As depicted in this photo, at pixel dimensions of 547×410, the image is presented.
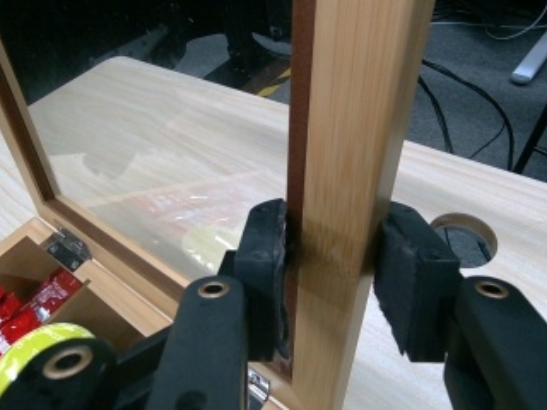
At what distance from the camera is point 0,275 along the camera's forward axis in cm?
24.3

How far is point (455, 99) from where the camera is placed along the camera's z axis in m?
1.356

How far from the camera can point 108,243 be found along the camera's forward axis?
0.217 meters

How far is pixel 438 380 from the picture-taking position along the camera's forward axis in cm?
21.3

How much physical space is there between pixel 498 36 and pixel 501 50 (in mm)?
98

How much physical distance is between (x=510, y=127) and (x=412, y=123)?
1.052ft

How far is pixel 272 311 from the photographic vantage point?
7.5 centimetres

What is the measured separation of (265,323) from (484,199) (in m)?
0.277

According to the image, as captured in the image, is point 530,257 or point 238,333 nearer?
point 238,333

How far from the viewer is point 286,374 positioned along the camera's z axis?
0.459 feet

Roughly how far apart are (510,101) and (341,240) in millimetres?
1525

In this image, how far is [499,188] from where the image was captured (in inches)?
11.55

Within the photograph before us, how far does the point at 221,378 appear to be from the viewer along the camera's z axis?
5.1cm

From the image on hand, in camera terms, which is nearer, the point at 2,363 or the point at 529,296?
the point at 2,363

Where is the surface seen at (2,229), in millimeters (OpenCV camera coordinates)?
(-256, 23, 367)

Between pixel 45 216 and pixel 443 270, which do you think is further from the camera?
pixel 45 216

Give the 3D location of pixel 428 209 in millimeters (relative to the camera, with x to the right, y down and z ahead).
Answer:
(126, 3, 293)
